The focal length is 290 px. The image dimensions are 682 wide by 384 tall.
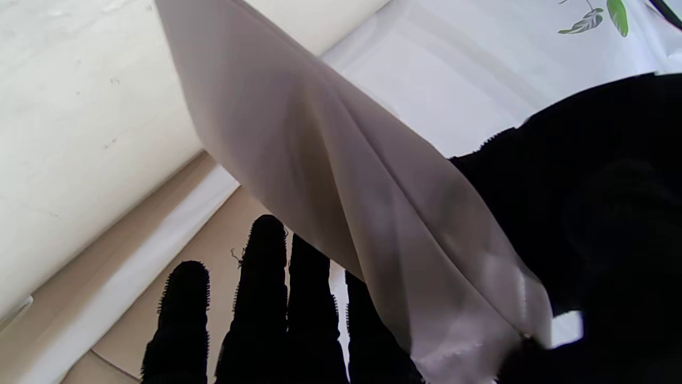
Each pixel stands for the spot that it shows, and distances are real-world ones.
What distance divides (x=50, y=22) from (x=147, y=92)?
98mm

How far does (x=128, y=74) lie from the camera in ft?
0.718

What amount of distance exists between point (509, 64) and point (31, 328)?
2.863ft

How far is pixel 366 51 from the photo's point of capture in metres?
0.551

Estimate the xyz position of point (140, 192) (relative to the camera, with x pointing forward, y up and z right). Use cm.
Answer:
(36.9, -0.1, -24.0)

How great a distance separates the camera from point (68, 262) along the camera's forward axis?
1.246 ft

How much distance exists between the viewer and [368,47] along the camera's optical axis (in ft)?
1.821

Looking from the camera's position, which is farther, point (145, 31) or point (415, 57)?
point (415, 57)

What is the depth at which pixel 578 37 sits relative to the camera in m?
0.592

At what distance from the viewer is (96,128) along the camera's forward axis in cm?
23.4

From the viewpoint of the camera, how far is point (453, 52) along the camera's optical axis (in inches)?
22.08

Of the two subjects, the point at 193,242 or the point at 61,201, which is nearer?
the point at 61,201

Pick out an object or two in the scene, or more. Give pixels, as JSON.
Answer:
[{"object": "cloth", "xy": [341, 214]}]

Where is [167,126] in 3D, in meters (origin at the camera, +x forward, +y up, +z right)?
(0.310, 0.069, -0.173)

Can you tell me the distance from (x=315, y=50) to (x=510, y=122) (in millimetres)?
375

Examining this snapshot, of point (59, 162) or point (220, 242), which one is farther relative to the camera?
point (220, 242)

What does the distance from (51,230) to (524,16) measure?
0.848 metres

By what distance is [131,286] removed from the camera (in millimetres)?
392
